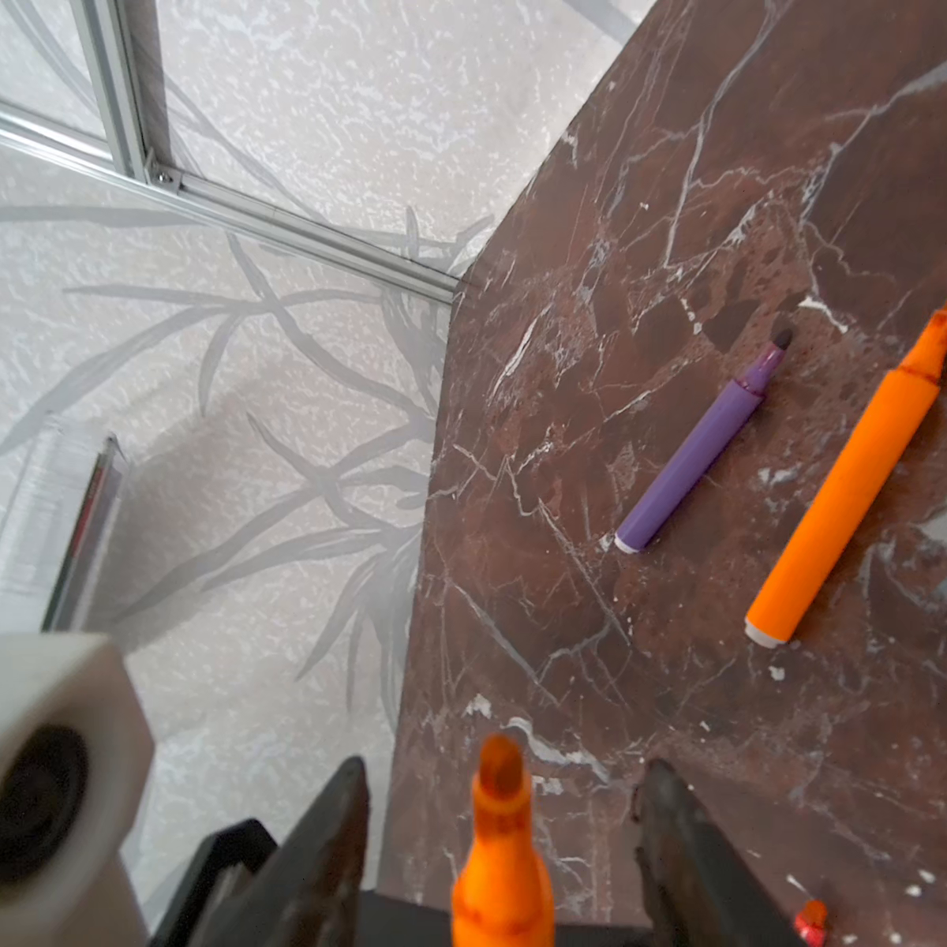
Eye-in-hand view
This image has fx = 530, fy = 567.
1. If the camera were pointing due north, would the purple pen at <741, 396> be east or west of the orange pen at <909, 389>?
west
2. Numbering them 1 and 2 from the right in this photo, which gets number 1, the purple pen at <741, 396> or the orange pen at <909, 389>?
the orange pen
